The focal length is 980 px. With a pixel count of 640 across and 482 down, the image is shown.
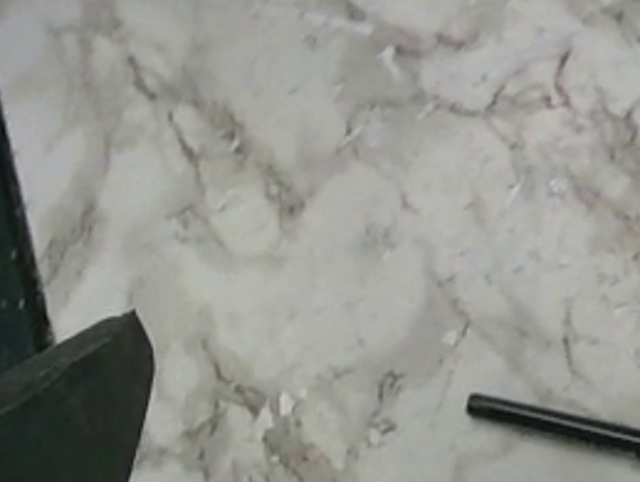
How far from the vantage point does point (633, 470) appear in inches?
12.84

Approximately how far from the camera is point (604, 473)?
0.329 m

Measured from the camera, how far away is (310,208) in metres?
0.409

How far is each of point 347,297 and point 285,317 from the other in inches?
1.02

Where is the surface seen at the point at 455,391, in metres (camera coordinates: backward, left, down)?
(-0.359, -0.050, 0.056)

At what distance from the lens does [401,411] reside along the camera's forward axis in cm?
36.3

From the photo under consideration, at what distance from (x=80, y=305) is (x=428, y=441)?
163 mm

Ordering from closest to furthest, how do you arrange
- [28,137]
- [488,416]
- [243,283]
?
[488,416] < [243,283] < [28,137]

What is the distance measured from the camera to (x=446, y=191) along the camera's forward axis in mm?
391

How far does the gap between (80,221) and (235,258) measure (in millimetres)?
78

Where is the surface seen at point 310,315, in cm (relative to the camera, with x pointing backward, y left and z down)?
(-39.0, 0.3, 2.9)

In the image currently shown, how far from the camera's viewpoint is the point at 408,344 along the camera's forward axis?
0.371m

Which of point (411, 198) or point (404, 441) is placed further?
point (411, 198)

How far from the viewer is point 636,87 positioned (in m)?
0.380

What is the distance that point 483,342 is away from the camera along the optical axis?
1.187ft

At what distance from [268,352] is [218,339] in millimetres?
22

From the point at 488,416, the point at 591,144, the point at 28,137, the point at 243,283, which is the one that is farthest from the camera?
the point at 28,137

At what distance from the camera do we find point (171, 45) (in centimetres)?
46.7

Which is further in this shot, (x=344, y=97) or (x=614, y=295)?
(x=344, y=97)

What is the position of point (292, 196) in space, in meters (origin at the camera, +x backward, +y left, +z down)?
(-0.414, 0.010, -0.019)

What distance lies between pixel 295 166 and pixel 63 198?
10.8cm

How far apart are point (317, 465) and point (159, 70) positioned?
7.96 inches

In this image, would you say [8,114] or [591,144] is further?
[8,114]
